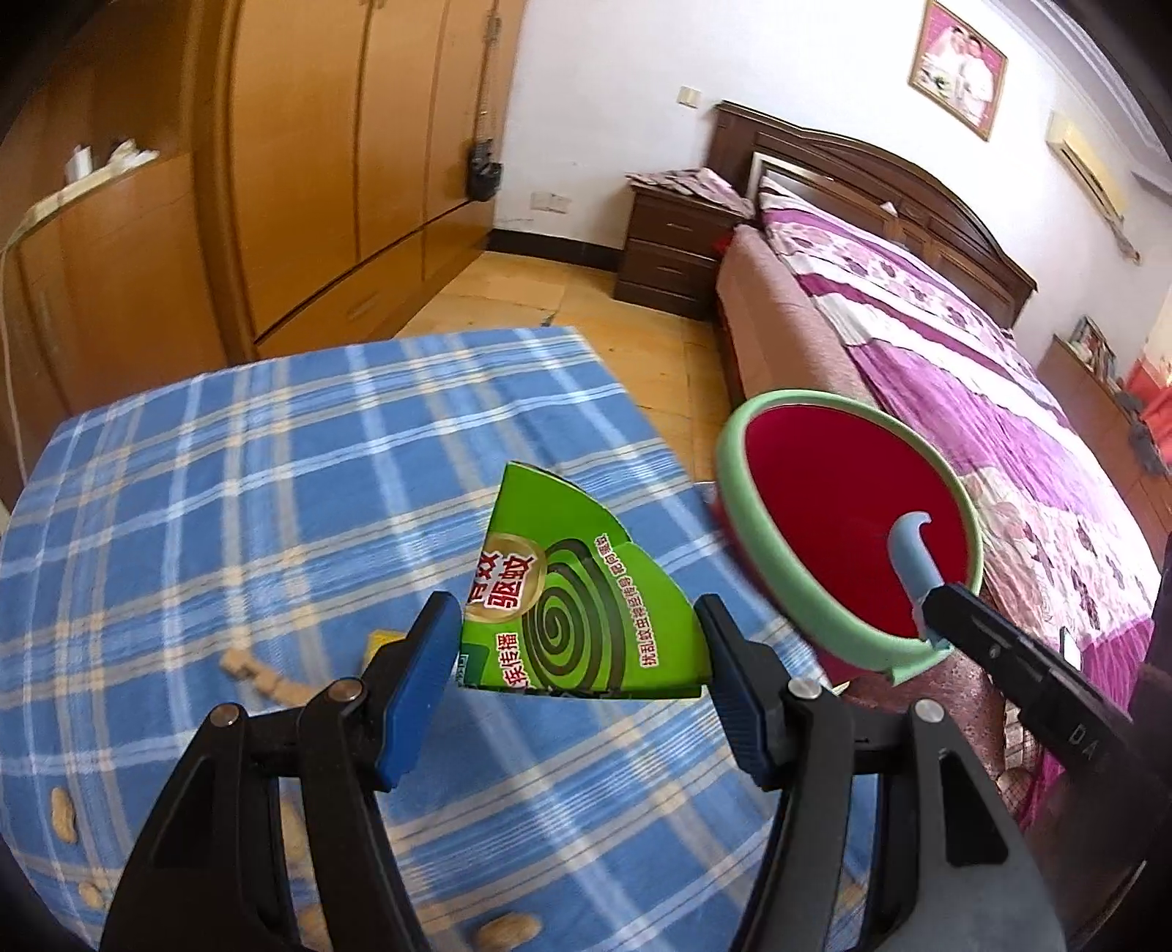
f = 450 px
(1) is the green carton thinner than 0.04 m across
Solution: Nope
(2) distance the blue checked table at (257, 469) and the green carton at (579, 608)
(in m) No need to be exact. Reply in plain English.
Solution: As the crow flies, the blue checked table to the green carton is 0.24 m.
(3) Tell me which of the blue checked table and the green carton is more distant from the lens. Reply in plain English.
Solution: Between the blue checked table and the green carton, the one lying at greater depth is the blue checked table.
